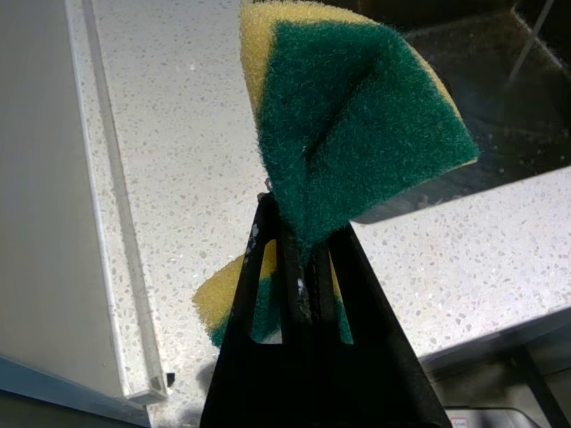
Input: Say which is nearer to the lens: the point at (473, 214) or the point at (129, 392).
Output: Pretty sure it's the point at (129, 392).
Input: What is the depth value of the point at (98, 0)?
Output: I'd say 45.0 centimetres.
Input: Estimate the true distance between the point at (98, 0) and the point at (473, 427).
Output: It's about 93.4 centimetres.
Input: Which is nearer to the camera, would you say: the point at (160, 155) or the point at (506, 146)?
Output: It's the point at (160, 155).
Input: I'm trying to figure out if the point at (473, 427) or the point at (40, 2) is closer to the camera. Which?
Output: The point at (40, 2) is the nearer one.
